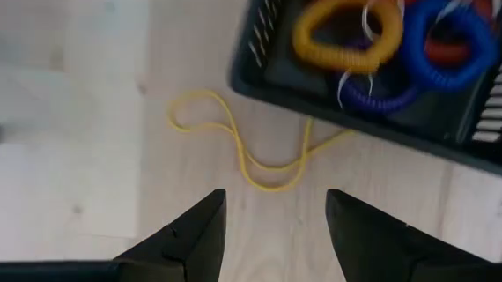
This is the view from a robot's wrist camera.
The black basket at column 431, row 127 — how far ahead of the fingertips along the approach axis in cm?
About 7.0 cm.
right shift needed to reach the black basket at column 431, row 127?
Yes.
